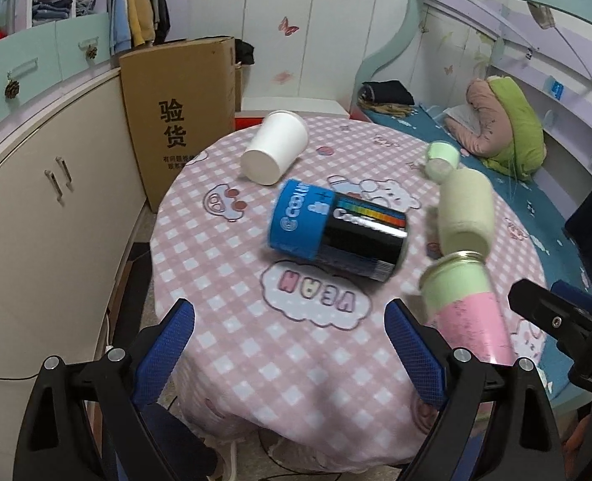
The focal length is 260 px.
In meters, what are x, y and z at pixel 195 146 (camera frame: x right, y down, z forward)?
(-0.425, -0.394, 0.987)

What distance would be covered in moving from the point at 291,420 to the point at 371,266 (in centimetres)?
12.9

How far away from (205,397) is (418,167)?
43.6 cm

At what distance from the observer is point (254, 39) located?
1191mm

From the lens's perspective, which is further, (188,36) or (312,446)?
(188,36)

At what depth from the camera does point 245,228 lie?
10.19 inches

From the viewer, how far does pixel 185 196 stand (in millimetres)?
283

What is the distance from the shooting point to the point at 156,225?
249 mm

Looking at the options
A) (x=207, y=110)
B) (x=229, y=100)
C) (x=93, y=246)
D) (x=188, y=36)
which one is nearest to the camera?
(x=93, y=246)

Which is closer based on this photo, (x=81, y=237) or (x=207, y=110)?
(x=81, y=237)

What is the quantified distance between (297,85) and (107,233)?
55.13 inches

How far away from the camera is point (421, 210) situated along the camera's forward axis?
1.026ft

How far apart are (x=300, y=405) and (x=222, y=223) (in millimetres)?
187

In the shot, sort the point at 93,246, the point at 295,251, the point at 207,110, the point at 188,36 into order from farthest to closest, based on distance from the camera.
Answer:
1. the point at 188,36
2. the point at 207,110
3. the point at 93,246
4. the point at 295,251

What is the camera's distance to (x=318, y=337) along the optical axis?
0.19 meters

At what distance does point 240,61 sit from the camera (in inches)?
44.25

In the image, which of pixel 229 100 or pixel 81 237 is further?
pixel 229 100

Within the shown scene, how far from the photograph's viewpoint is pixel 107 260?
0.81m

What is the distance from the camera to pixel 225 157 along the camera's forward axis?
0.35m

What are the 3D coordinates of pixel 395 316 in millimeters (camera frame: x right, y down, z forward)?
(43, 33, 102)

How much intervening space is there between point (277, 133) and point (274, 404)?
282 millimetres

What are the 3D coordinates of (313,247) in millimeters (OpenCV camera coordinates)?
(13, 5, 201)

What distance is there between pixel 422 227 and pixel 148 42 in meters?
1.36
